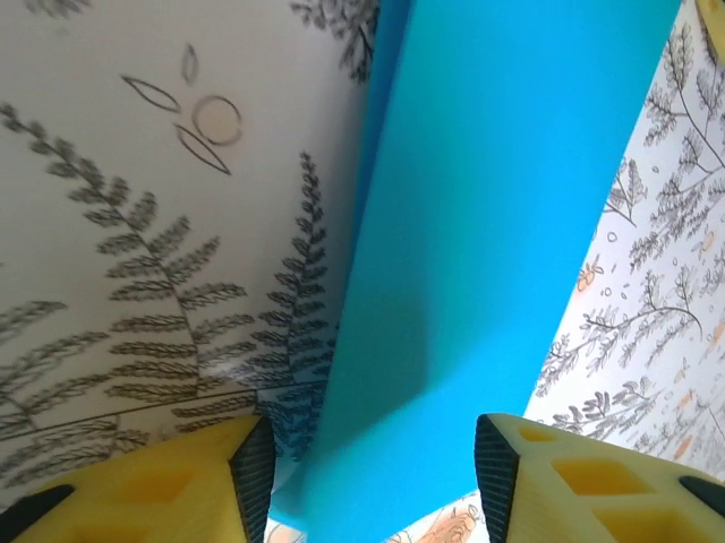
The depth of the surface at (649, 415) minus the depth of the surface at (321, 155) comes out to sixteen centimetres.
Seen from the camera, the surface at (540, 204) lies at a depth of eleven centimetres.
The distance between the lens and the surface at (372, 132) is eight centimetres.
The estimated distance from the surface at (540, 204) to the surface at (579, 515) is seven centimetres.
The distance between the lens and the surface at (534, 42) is nine centimetres.
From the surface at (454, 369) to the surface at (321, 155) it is six centimetres.
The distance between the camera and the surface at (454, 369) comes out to eleven centimetres.
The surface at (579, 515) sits six centimetres from the camera.
